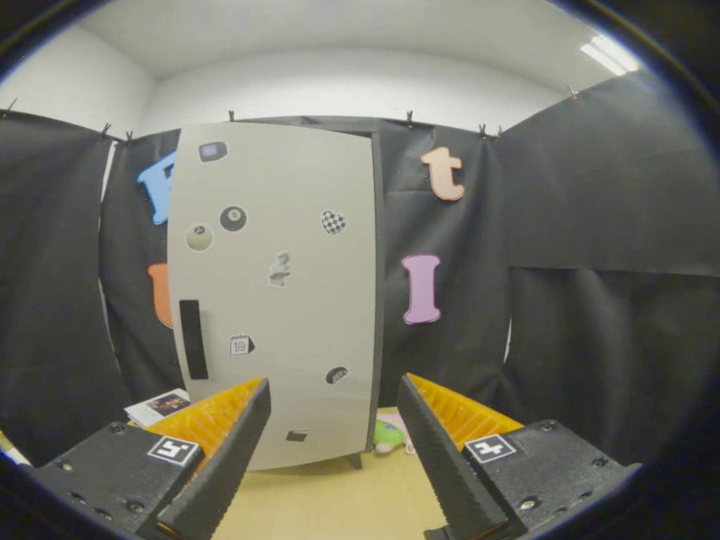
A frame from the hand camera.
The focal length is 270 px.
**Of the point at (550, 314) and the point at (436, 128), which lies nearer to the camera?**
It's the point at (550, 314).

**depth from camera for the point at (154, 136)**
About 36.0 inches from the camera.

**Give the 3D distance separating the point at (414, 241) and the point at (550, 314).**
Best guess: 27.1 inches.

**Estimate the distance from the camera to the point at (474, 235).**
Depth: 45.1 inches.

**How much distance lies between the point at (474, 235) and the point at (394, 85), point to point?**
I'd say 40.0 inches.

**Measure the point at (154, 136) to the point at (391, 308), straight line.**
Just about 59.4 inches.

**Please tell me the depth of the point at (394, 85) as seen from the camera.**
The point at (394, 85) sits about 45.1 inches away.

